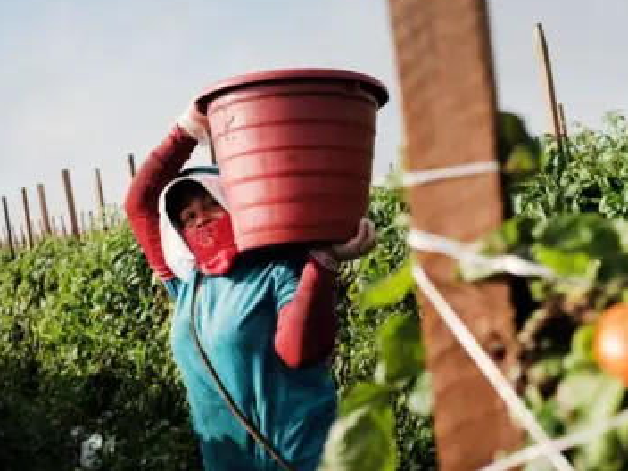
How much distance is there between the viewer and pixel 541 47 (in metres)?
6.03

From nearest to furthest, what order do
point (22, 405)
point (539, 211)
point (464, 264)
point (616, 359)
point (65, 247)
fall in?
point (616, 359) → point (464, 264) → point (22, 405) → point (539, 211) → point (65, 247)

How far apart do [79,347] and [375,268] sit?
3.84 meters

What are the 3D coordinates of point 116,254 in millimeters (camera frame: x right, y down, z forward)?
(-1679, 161, 7475)

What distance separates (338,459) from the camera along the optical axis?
0.86 metres

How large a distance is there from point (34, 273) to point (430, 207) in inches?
386

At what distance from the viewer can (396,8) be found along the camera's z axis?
829 mm

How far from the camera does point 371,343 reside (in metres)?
4.50

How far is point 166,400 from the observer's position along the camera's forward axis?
5955 mm

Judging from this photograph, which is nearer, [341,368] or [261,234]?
[261,234]

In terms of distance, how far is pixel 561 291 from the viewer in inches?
29.6

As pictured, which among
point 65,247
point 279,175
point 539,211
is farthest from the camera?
point 65,247

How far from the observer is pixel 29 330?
9369 millimetres

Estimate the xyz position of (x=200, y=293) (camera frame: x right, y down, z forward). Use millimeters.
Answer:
(-322, 166, 2479)

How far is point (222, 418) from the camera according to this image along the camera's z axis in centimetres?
241

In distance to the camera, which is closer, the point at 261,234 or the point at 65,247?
the point at 261,234

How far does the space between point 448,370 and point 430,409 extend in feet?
0.33

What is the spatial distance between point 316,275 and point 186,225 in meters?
0.50

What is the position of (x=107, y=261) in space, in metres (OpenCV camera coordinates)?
(-1.81, 0.23, 7.71)

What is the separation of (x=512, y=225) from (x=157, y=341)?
586 centimetres

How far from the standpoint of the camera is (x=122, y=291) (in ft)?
24.2

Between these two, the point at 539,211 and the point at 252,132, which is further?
the point at 539,211

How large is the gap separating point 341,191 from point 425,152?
122 cm
